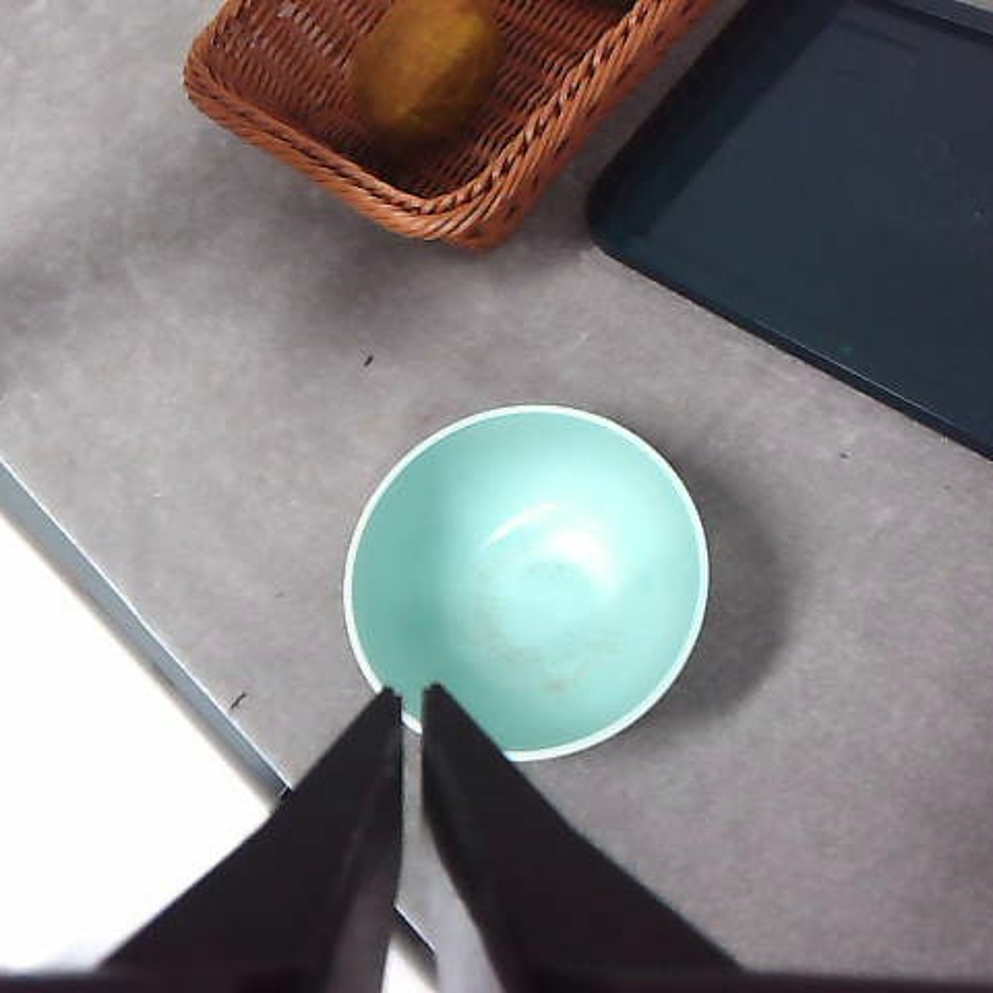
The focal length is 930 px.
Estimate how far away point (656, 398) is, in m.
0.367
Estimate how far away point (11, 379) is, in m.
0.484
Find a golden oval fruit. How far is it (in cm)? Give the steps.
Location: (431, 65)
Edges: (352, 76), (493, 76)
Size in pixels = 493 - 352 = 141 px
Real size ≈ 6.2 cm
Depth = focal length · real size / size in pixels = 930 · 6.2 / 141 = 40.9 cm
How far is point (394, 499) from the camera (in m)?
0.331
